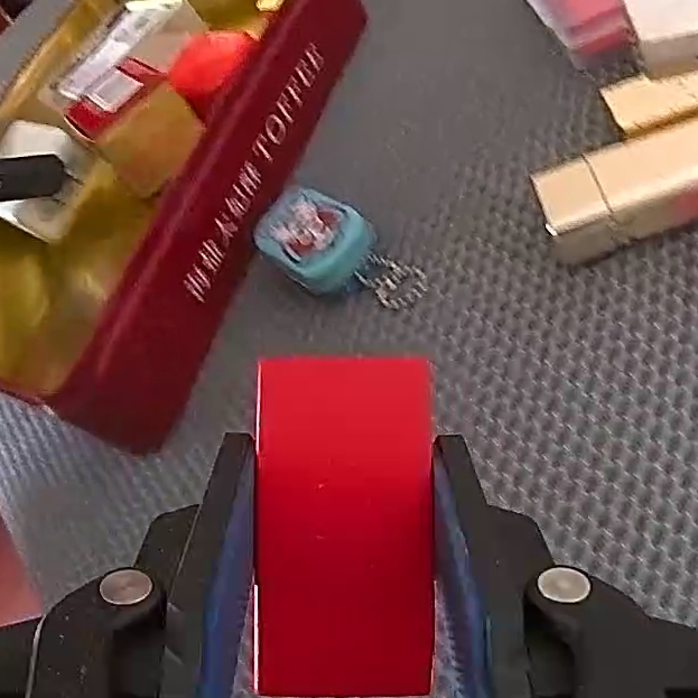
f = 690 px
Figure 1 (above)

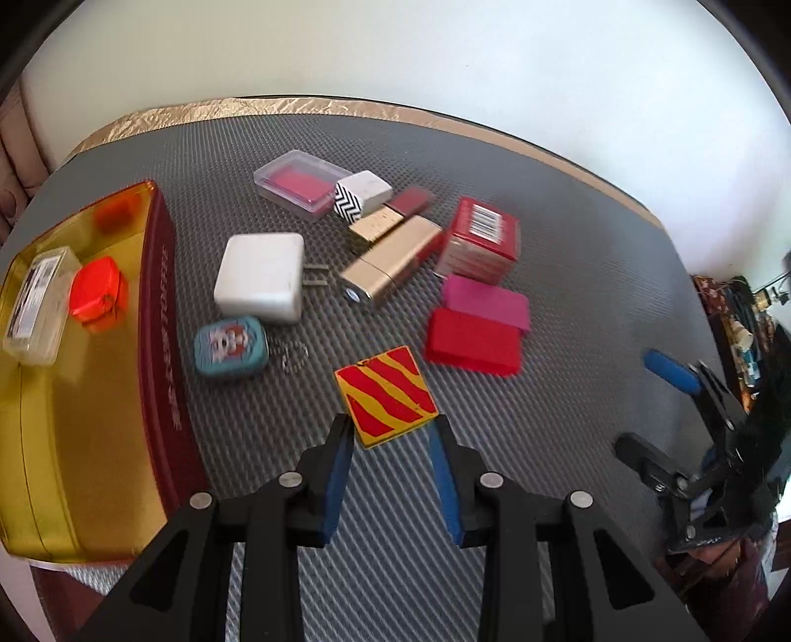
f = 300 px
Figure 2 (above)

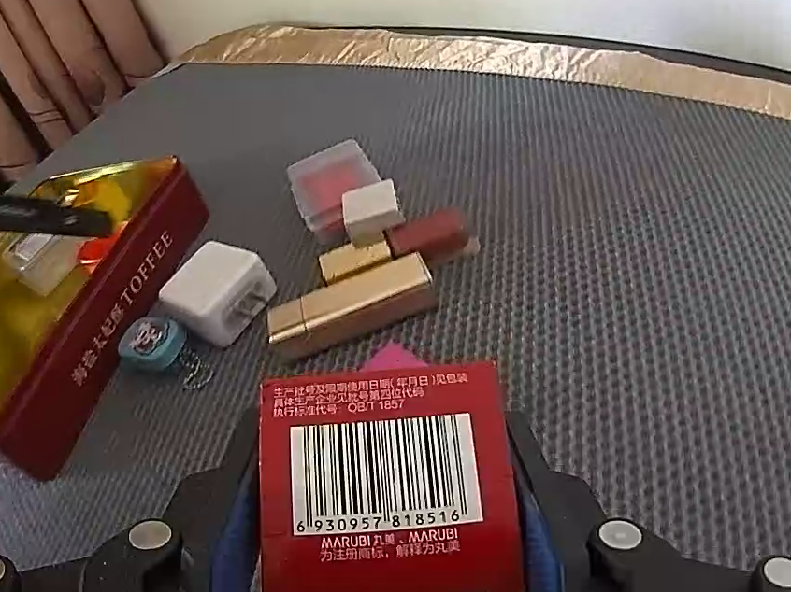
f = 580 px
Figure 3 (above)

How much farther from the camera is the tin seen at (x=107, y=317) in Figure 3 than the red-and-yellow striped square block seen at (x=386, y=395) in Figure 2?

20.4 centimeters.

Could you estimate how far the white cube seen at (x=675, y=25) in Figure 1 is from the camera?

20.1 centimeters.

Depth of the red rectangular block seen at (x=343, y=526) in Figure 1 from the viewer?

10.5 centimeters.

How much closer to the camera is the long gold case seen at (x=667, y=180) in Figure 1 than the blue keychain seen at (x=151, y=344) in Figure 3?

11.8 centimeters.

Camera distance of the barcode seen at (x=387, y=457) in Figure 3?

9.3 centimeters.

